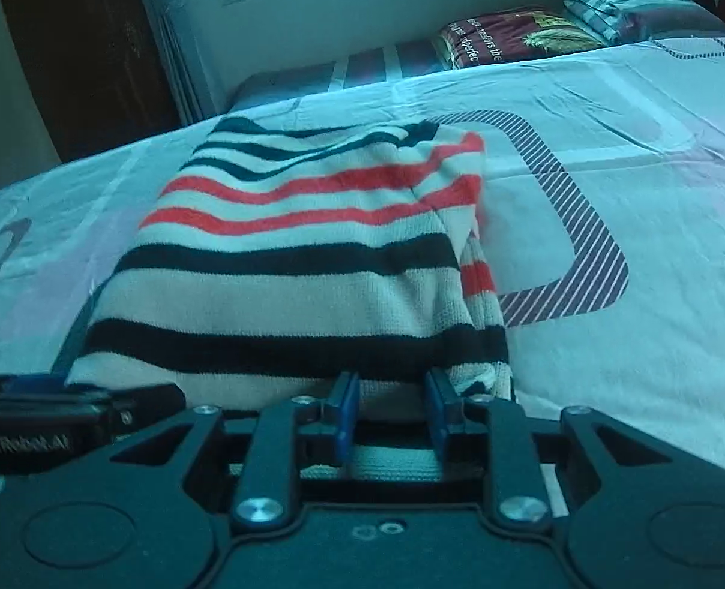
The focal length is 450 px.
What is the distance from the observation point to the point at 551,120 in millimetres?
337

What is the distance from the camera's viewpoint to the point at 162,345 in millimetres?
166

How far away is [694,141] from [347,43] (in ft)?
5.686

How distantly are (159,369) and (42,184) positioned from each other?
23.14 inches

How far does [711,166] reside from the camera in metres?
0.249

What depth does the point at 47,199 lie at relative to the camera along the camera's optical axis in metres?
0.483

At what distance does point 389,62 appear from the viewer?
5.020ft

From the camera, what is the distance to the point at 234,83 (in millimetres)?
1780

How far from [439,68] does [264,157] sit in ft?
4.343

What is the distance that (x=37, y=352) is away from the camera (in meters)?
0.250

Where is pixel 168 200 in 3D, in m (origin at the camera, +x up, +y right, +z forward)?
(0.055, -0.117, 0.248)

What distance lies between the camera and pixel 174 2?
4.698 feet

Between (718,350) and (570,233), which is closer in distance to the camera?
(718,350)

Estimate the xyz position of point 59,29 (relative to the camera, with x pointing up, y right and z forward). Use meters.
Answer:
(1.270, -1.530, 1.527)

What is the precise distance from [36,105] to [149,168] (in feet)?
7.289

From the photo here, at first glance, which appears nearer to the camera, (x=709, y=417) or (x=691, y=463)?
(x=691, y=463)

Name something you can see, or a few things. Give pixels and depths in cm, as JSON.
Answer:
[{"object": "striped pillow", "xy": [626, 5], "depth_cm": 104.0}, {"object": "dark red pillow", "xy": [518, 33], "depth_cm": 118.0}]

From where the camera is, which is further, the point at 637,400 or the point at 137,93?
the point at 137,93
